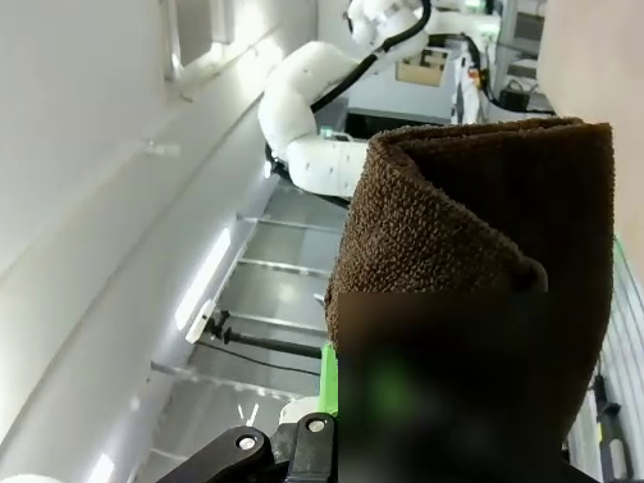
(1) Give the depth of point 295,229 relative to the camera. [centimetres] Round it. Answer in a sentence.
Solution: From where the picture was taken, point 295,229 is about 460 cm away.
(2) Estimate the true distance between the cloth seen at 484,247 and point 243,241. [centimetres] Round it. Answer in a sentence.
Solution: Going straight from the cloth seen at 484,247 to point 243,241 covers 424 cm.
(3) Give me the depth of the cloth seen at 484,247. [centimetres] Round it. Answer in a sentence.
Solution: The distance from the camera to the cloth seen at 484,247 comes out to 10 cm.
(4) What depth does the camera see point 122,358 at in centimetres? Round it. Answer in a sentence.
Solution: The distance between the lens and point 122,358 is 264 cm.
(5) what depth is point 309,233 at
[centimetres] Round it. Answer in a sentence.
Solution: Point 309,233 lies at roughly 458 cm from the camera.
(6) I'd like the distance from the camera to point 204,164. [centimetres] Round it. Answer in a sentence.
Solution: The estimated depth of point 204,164 from the camera is 338 cm.
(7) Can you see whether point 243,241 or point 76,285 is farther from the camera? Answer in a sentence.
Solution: Between point 76,285 and point 243,241, the one that lies farther from the camera is point 243,241.
